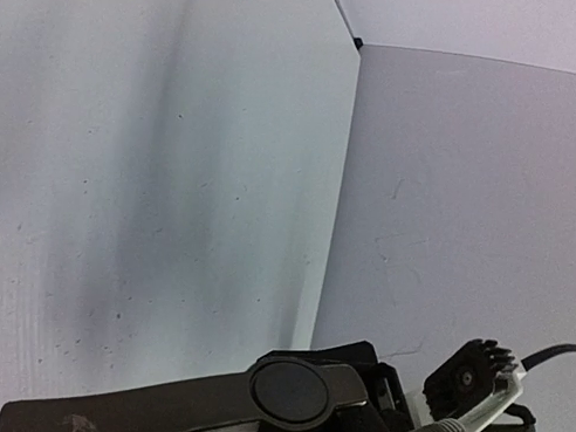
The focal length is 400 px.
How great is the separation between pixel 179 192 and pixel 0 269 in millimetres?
153

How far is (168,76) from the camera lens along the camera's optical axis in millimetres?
250

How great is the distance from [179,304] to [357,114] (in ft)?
2.009

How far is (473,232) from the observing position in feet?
2.387

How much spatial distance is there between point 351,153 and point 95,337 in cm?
66.5

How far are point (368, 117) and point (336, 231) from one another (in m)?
0.244

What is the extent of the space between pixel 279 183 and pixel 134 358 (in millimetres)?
280

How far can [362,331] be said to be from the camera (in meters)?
0.782

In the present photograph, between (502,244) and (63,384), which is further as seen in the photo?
(502,244)

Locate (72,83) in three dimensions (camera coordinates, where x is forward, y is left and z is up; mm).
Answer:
(176, 111, 67)

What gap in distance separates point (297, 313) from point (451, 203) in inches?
14.41

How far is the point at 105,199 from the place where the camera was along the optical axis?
0.219 meters

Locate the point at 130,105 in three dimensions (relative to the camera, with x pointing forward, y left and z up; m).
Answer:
(0.222, 0.095, 0.066)

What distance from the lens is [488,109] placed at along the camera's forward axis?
72.6cm

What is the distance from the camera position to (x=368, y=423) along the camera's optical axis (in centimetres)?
7.5

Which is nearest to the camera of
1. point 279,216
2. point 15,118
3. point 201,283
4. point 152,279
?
point 15,118

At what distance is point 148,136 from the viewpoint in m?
0.244

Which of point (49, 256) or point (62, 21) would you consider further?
point (49, 256)

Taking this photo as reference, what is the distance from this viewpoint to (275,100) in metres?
0.426

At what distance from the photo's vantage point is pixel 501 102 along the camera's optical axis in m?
0.718

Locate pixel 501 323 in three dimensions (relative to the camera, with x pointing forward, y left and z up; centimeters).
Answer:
(69.8, -42.5, -21.7)

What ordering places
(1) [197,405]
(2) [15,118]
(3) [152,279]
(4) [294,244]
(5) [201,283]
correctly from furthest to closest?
(4) [294,244], (5) [201,283], (3) [152,279], (2) [15,118], (1) [197,405]
